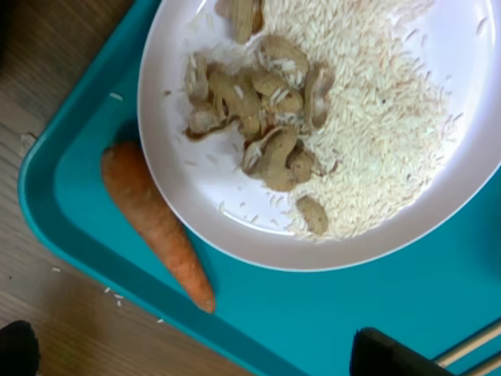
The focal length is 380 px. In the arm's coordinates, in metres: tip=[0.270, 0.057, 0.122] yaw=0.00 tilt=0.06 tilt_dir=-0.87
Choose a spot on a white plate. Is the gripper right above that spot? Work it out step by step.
White plate: at (493, 61)
Where the gripper would land: (187, 162)
Error right in the image ≈ 0.147 m
Error up in the image ≈ 0.054 m
Image right, in the arm's axes = (cos(yaw), sin(yaw)) = (cos(0.00), sin(0.00)) = (1.000, 0.000)
Image up, in the arm's axes = (-sin(yaw), cos(yaw)) = (0.000, 1.000)
Move = error right × image right + error up × image up = 0.147 × (1.000, 0.000) + 0.054 × (0.000, 1.000) = (0.147, 0.054) m
New position = tip + move = (0.270, 0.057) + (0.147, 0.054) = (0.417, 0.111) m
Distance to move = √(0.147² + 0.054²) = 0.157 m
Lined up (within 0.02 m)? 0.157 ≥ 0.02, so no
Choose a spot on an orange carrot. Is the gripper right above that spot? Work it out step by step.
Orange carrot: at (126, 175)
Where the gripper would land: (187, 162)
Error right in the image ≈ -0.029 m
Error up in the image ≈ 0.002 m
Image right, in the arm's axes = (cos(yaw), sin(yaw)) = (cos(0.00), sin(0.00)) = (1.000, 0.000)
Image up, in the arm's axes = (-sin(yaw), cos(yaw)) = (0.000, 1.000)
Move = error right × image right + error up × image up = -0.029 × (1.000, 0.000) + 0.002 × (0.000, 1.000) = (-0.029, 0.002) m
New position = tip + move = (0.270, 0.057) + (-0.029, 0.002) = (0.241, 0.059) m
Distance to move = √((-0.029)² + 0.002²) = 0.029 m
Lined up (within 0.02 m)? 0.029 ≥ 0.02, so no
